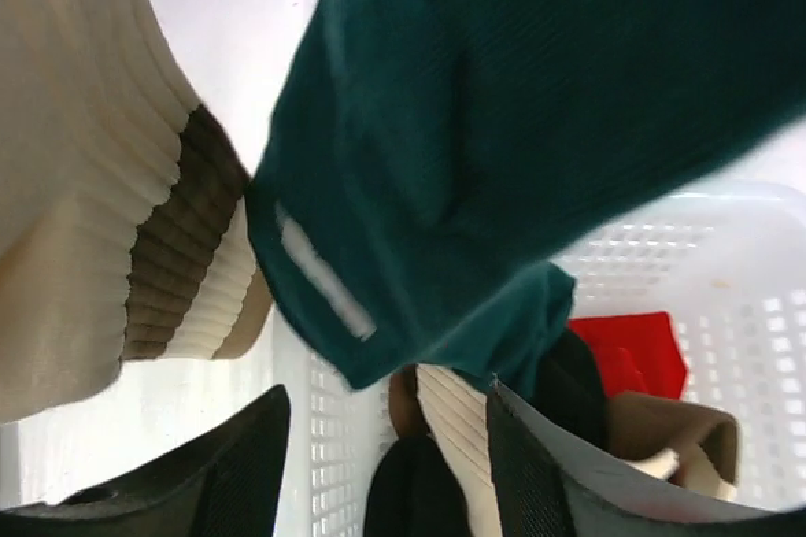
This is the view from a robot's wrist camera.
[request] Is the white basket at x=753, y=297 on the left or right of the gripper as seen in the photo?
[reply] Hmm, right.
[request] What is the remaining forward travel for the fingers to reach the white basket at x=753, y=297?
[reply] Approx. 11.0cm.
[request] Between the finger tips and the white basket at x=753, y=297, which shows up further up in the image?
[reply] The white basket at x=753, y=297 is further up in the image.
